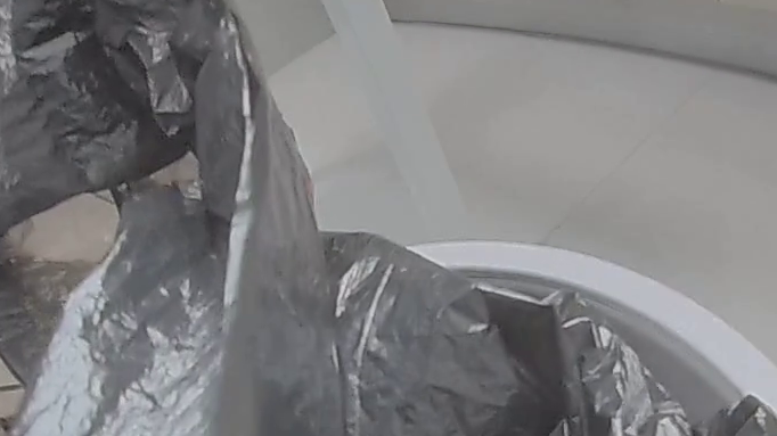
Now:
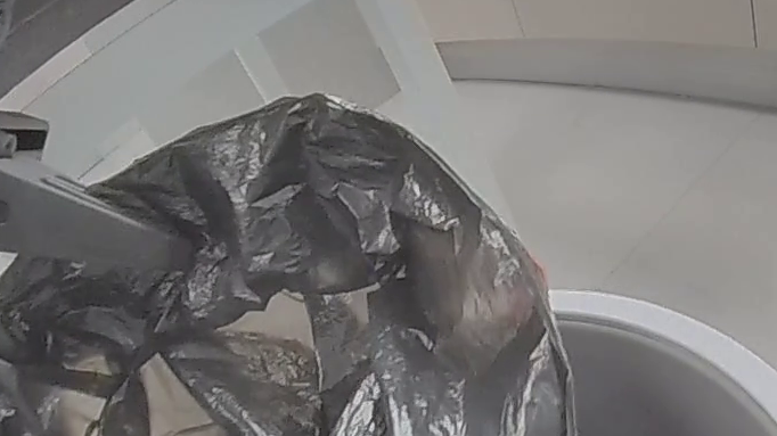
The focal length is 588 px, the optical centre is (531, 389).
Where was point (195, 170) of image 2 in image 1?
moved
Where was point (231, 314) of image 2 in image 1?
moved
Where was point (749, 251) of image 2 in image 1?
[701, 212]
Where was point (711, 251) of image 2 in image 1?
[662, 210]
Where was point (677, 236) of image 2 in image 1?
[626, 193]
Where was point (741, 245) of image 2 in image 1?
[693, 206]
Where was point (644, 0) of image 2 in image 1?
out of view
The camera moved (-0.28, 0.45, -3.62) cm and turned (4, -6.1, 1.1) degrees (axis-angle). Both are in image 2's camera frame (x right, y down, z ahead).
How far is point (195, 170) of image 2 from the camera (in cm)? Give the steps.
Match in image 1: it moved, so can't triangulate
Depth by eye ≈ 15.5 cm
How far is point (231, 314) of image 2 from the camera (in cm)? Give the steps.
Match in image 1: it moved, so can't triangulate
Depth by eye ≈ 18.2 cm
